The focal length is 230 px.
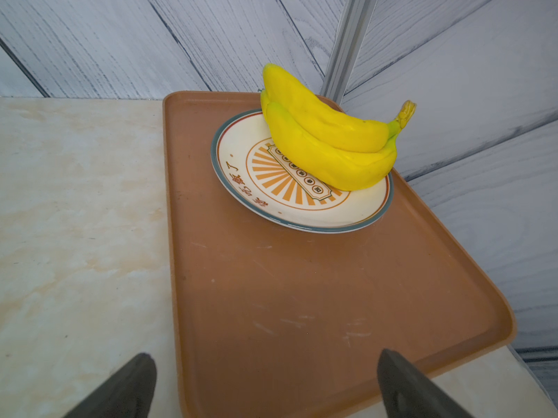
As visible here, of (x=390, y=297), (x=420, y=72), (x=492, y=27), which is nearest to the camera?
(x=390, y=297)

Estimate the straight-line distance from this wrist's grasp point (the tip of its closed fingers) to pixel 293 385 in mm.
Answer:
68

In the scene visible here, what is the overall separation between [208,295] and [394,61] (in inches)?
15.37

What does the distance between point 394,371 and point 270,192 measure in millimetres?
170

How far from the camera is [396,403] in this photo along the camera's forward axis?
8.0cm

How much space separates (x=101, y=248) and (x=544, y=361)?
0.42 meters

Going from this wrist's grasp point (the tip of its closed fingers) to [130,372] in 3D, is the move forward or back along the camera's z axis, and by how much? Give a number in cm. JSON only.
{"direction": "back", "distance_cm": 1.9}

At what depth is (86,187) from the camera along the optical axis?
0.681 ft

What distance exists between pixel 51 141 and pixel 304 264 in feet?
0.93

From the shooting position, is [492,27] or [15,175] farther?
[492,27]

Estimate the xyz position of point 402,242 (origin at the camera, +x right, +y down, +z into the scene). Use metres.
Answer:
(0.123, 0.032, 0.239)

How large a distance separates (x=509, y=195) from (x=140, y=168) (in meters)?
0.38

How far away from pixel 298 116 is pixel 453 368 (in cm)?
22.5

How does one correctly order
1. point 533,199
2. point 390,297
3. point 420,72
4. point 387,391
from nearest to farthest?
1. point 387,391
2. point 390,297
3. point 533,199
4. point 420,72

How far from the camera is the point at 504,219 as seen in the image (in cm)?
25.7

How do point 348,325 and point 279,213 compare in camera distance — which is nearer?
point 348,325

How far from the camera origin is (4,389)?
11.6cm

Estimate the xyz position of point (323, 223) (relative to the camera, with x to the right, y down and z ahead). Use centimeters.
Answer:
(3.8, 1.2, 20.5)

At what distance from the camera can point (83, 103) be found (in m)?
0.29

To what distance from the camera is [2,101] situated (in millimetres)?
262

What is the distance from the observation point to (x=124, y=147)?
251mm

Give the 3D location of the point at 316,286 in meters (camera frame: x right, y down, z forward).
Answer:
(0.030, 0.058, 0.186)

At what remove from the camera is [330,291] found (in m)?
0.19

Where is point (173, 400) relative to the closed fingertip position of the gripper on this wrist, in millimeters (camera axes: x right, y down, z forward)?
(-61, 47, 34)

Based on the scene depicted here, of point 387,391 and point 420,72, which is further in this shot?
point 420,72

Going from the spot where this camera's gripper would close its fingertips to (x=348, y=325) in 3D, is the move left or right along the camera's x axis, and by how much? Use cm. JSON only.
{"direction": "right", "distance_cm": 5.0}

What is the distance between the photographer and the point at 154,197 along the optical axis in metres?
0.21
